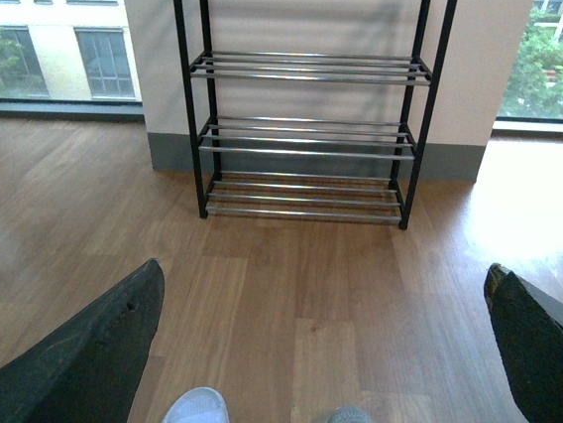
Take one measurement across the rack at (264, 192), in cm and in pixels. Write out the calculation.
Actual size ≈ 48.1 cm
Edge pixels: (184, 87), (437, 87)
Size in pixels = 437 − 184 = 253 px
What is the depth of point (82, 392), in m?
0.07
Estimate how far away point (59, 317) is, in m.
0.70
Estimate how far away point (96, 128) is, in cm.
140.5
